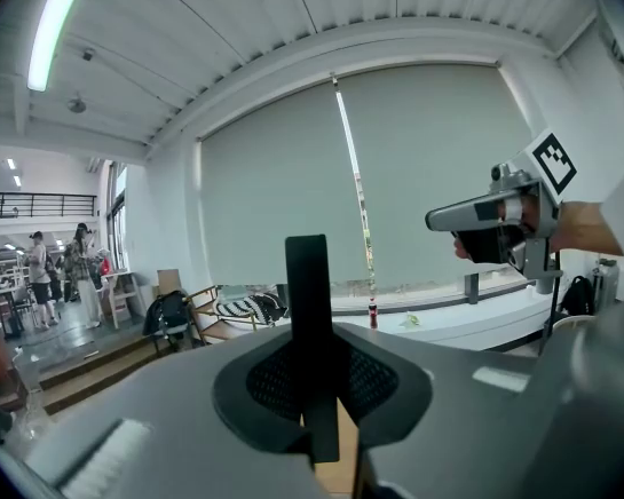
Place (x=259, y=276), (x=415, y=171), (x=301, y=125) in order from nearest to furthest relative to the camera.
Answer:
(x=415, y=171) → (x=301, y=125) → (x=259, y=276)

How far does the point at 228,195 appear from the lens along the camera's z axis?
5.503ft

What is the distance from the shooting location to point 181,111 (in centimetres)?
147.6

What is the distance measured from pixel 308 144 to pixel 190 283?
1.934 metres

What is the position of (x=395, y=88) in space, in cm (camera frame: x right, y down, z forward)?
(69.7, -137.1, 102.9)

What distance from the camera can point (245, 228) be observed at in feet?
5.396

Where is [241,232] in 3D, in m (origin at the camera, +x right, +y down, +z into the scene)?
(-0.713, -0.162, 1.670)

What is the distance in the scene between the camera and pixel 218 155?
5.517ft

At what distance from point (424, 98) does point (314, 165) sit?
112.2 centimetres

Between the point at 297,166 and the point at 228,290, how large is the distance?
1.172 meters

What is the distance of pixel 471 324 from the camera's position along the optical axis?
89.4 centimetres

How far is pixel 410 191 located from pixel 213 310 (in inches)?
68.94

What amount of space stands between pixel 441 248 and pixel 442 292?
18.27 inches

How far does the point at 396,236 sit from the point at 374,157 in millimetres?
640

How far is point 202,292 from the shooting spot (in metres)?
1.480

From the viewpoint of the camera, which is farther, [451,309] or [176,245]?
[176,245]

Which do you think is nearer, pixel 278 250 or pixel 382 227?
pixel 382 227

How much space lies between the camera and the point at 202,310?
1.330 m

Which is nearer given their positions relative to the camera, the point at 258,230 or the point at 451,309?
the point at 451,309

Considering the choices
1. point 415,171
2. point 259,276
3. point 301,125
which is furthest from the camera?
point 259,276

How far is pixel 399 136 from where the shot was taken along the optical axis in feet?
3.608

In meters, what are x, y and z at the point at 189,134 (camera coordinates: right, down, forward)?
(-1.527, -1.385, 1.628)

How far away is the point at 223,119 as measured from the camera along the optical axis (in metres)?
1.528
